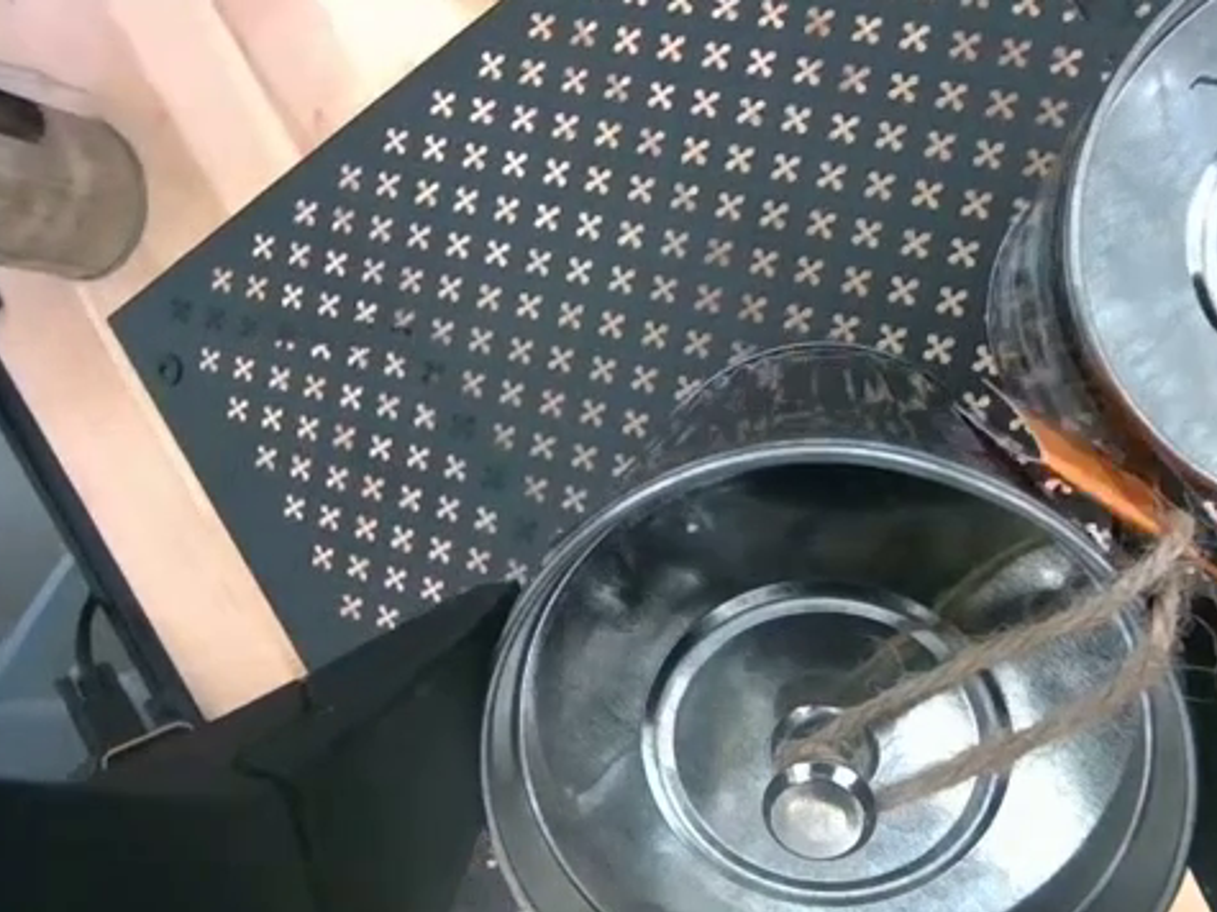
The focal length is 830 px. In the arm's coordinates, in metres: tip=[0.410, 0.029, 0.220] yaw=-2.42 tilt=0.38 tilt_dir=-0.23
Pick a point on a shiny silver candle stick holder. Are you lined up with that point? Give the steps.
Shiny silver candle stick holder: at (836, 718)
Spot straight below the gripper: (815, 605)
Offset right in the picture: about 0.006 m
Offset up in the picture: about -0.005 m
Picture right, in the arm's axes = (cos(yaw), sin(yaw)) = (cos(-2.42), sin(-2.42)) = (-0.751, -0.661)
Picture up, in the arm's axes = (-sin(yaw), cos(yaw)) = (0.661, -0.751)
Move = offset right * picture right + offset up * picture up = 0.006 * (-0.751, -0.661) + (-0.005) * (0.661, -0.751) = (-0.008, 0.000) m
Goal = tip + move = (0.410, 0.029) + (-0.008, 0.000) = (0.402, 0.029) m
Length of the move = sqrt((-0.008)^2 + 0.000^2) = 0.008 m
Lined up (within 0.02 m)? 0.008 < 0.02, so yes
